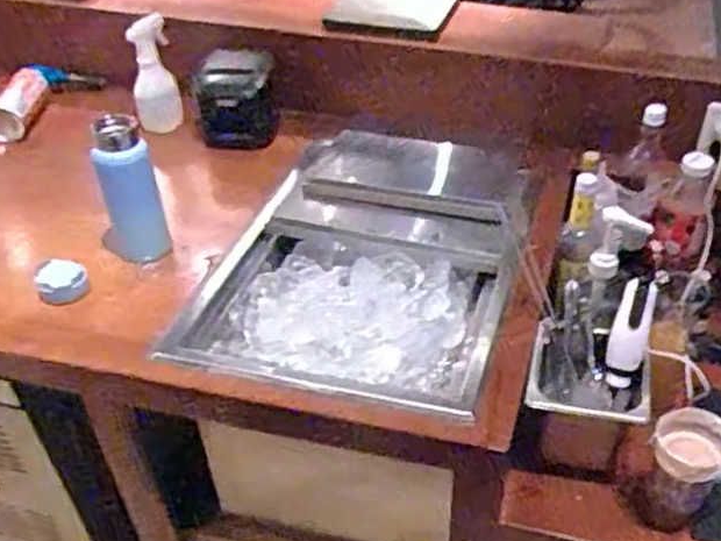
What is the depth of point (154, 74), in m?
1.409
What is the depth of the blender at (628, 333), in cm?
106.7
